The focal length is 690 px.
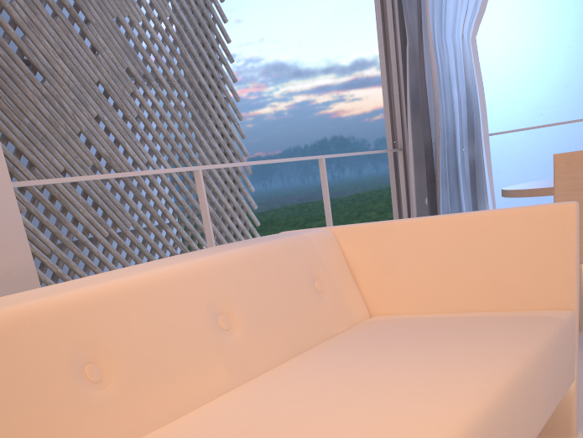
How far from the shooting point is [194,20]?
4.74 m

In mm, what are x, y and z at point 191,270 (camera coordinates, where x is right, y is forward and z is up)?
(-121, 874, -62)

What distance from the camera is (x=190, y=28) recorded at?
15.4ft

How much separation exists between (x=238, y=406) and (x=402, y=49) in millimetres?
2074

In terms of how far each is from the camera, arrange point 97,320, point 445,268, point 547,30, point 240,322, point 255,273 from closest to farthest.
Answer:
point 97,320, point 240,322, point 255,273, point 445,268, point 547,30

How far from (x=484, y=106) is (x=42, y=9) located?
211cm

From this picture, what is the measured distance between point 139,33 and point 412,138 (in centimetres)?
223

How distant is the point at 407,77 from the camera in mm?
2498

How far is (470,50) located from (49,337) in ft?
6.84

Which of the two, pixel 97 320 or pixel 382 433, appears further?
pixel 97 320

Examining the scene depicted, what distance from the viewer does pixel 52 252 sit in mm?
3365

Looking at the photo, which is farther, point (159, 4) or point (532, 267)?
point (159, 4)

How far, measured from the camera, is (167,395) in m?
0.75

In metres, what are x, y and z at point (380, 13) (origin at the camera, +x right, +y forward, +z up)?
(0.30, 2.63, 0.63)

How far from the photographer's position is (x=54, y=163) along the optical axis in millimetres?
3469

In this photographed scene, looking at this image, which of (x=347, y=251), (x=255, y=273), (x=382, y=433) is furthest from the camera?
(x=347, y=251)

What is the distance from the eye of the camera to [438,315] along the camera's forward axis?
3.49 feet

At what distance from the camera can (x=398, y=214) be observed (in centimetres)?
265

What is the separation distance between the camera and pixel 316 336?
3.34 ft

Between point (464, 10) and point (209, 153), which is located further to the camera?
point (209, 153)

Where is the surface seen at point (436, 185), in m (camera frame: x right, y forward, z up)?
(0.50, 2.56, 0.10)

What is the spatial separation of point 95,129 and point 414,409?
3.36 m

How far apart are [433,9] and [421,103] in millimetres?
287
